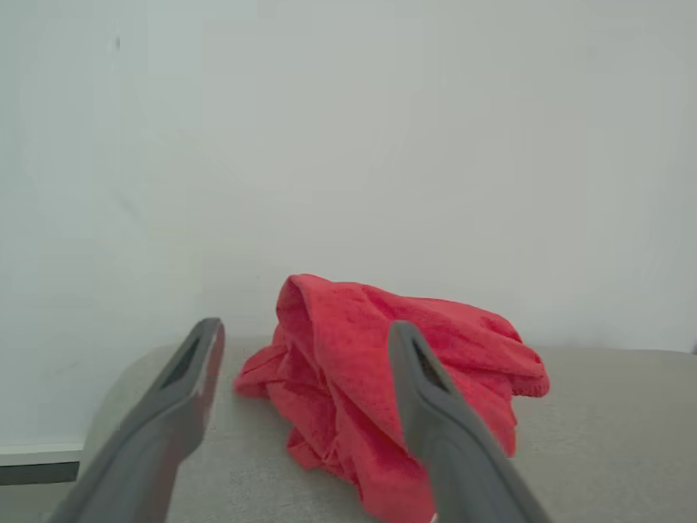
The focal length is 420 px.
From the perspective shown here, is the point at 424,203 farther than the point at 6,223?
Yes

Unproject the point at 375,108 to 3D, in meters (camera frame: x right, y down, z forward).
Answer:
(0.029, -0.188, 0.538)

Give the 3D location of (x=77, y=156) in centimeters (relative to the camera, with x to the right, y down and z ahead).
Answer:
(-28.7, -11.2, 42.2)

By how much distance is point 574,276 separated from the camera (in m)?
0.830

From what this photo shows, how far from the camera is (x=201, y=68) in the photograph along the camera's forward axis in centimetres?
44.3

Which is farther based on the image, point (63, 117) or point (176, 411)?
point (63, 117)

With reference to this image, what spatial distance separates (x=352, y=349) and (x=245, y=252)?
0.350 m

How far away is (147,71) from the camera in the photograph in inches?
16.63

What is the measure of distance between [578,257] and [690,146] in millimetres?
276

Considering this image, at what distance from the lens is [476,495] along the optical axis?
0.062 meters

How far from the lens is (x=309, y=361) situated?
28.0 cm

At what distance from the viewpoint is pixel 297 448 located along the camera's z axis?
0.279 m

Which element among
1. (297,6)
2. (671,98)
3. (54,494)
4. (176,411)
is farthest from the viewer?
(671,98)

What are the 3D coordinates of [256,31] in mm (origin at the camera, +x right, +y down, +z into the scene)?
(-98, -242, 451)

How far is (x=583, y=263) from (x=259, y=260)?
24.58 inches

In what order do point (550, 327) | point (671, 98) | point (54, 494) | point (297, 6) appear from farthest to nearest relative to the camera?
point (550, 327)
point (671, 98)
point (54, 494)
point (297, 6)

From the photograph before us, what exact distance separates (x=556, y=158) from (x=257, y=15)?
487 millimetres

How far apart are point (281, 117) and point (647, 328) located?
40.40 inches

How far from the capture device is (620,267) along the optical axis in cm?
87.9

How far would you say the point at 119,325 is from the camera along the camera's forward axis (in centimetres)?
50.9

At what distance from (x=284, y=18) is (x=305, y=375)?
1.241 feet

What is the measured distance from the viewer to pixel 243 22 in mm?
442

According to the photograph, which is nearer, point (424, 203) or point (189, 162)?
point (189, 162)
